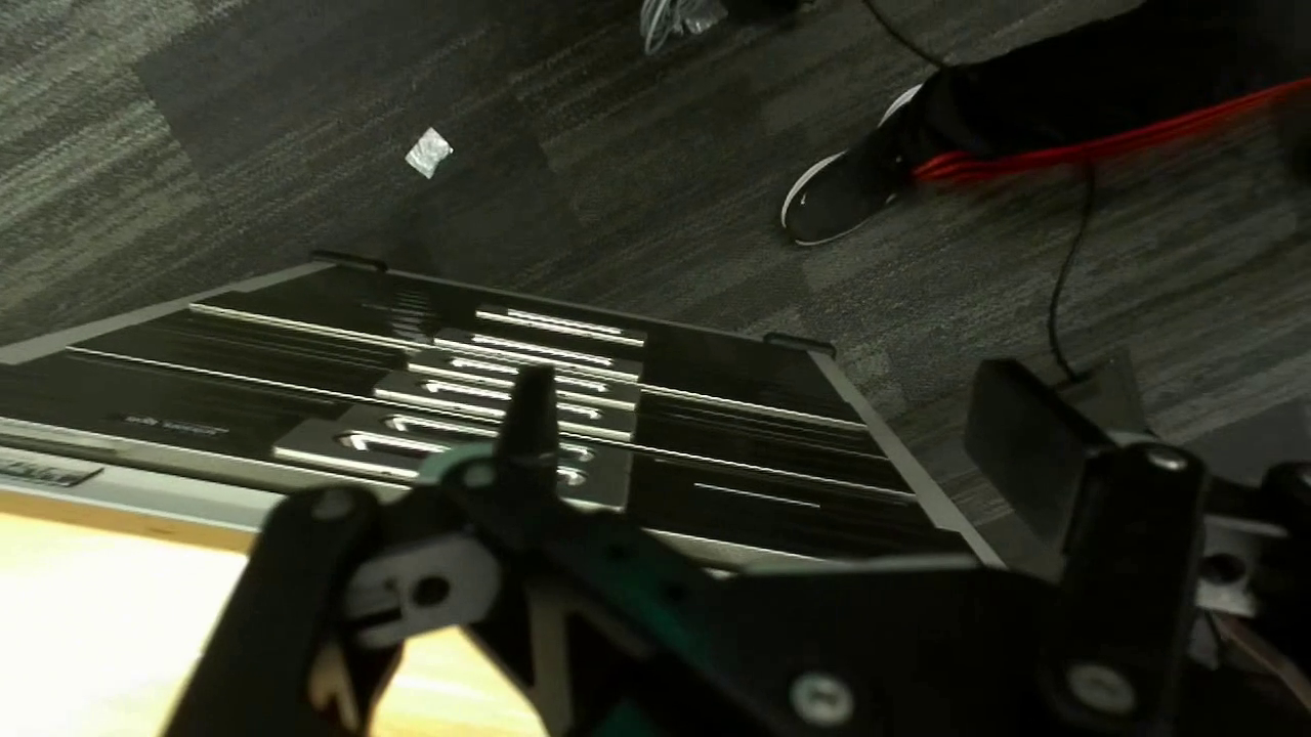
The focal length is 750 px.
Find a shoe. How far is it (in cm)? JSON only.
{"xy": [853, 182], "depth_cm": 118.4}
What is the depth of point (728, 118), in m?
1.181
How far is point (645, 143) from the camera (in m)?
1.194
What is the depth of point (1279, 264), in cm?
123.4
